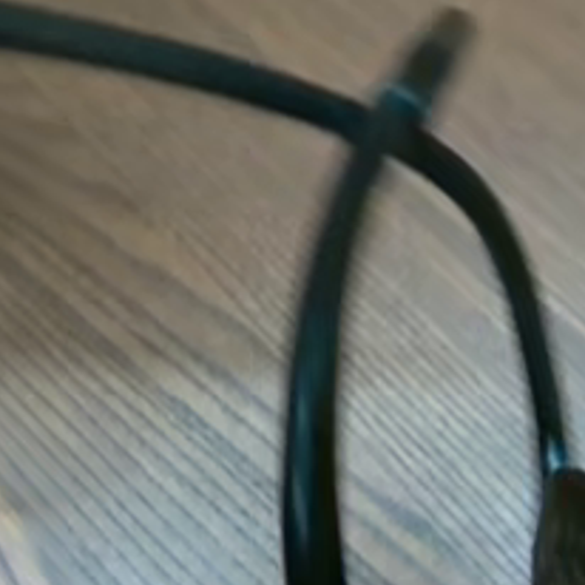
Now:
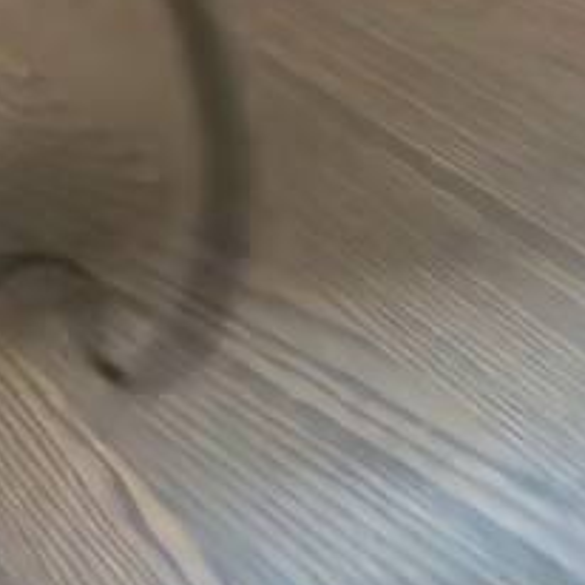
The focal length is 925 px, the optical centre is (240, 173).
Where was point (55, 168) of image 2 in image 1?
out of view
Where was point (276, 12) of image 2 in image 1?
out of view
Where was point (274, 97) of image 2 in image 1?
[193, 41]
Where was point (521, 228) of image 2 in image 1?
[447, 232]
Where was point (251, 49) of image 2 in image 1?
out of view
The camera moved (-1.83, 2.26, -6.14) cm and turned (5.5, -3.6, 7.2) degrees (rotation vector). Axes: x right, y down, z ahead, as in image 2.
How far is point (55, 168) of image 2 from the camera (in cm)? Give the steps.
In image 1: out of view, so can't triangulate
Depth by eye ~ 52.5 cm
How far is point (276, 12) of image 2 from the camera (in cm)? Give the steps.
In image 1: out of view, so can't triangulate
Depth by eye ~ 53.7 cm
